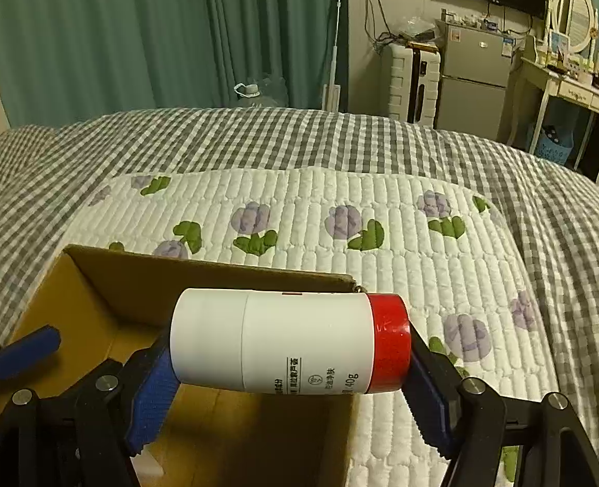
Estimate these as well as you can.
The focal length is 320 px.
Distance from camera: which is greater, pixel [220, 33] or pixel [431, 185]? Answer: Pixel [220, 33]
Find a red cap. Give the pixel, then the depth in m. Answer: [389, 342], 0.091 m
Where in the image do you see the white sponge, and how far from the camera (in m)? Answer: Not visible
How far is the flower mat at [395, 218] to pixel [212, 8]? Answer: 2.176 m
